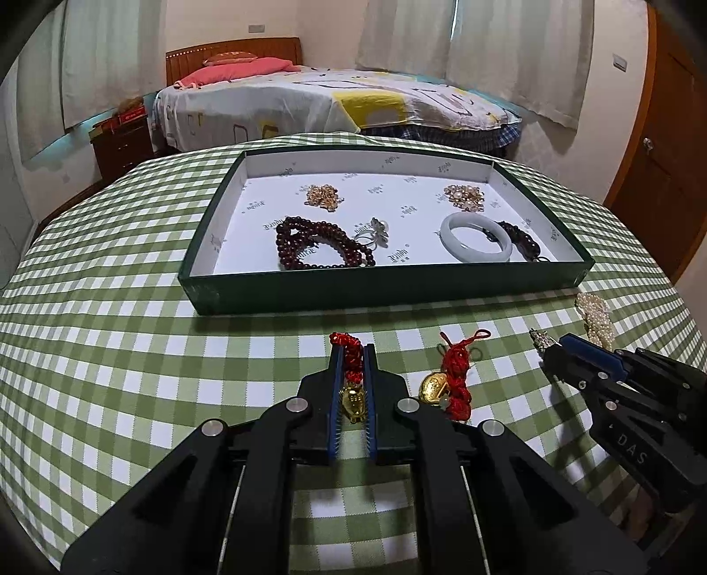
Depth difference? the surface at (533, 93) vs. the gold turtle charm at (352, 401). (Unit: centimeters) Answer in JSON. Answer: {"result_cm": 88.6}
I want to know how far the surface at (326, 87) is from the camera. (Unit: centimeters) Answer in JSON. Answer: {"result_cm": 54.3}
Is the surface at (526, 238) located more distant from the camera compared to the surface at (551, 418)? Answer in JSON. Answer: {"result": true}
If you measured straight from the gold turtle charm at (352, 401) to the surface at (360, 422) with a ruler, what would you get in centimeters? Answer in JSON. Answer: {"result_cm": 1.2}
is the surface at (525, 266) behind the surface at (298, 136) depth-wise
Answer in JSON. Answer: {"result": false}
